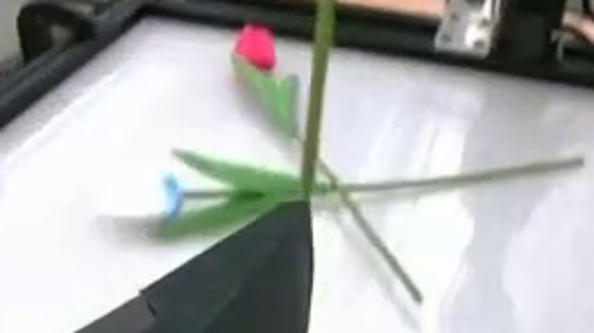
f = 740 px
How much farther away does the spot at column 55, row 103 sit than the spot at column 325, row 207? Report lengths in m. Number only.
0.103
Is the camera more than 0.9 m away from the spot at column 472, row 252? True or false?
False.
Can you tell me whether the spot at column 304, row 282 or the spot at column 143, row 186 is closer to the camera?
spot at column 304, row 282
